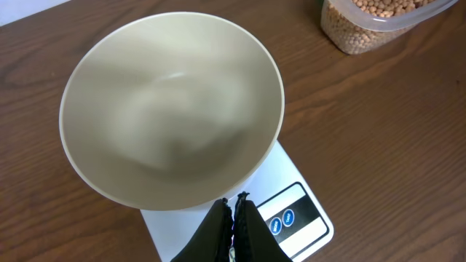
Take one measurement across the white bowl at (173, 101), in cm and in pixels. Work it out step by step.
Physical span ≈ 16.2 cm
Edge pixels: (60, 111), (283, 111)
Span in the image = 283 - 60 = 223 px
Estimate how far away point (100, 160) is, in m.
0.180
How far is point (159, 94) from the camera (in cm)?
24.1
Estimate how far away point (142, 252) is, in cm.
22.8
